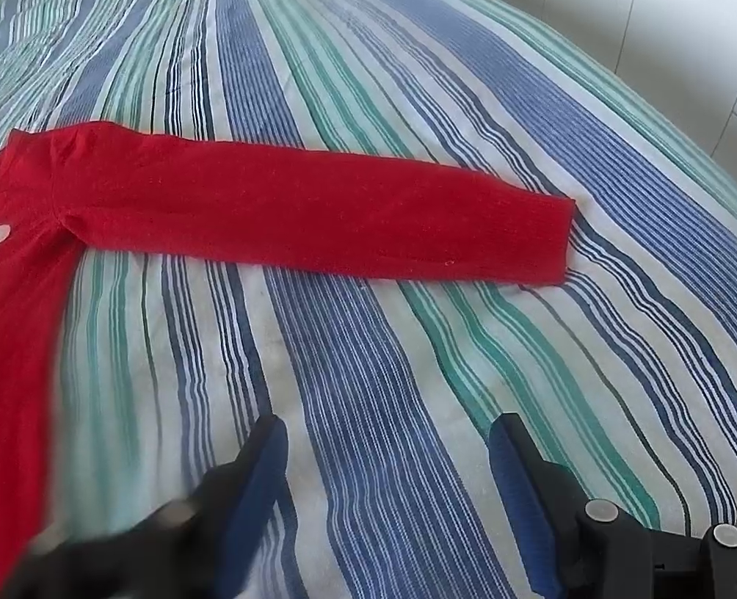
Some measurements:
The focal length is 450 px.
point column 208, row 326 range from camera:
23.3 cm.
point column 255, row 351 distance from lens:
22.1 cm.
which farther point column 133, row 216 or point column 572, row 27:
Point column 572, row 27.
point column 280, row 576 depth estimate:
14.7 cm.
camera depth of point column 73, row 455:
19.4 cm.
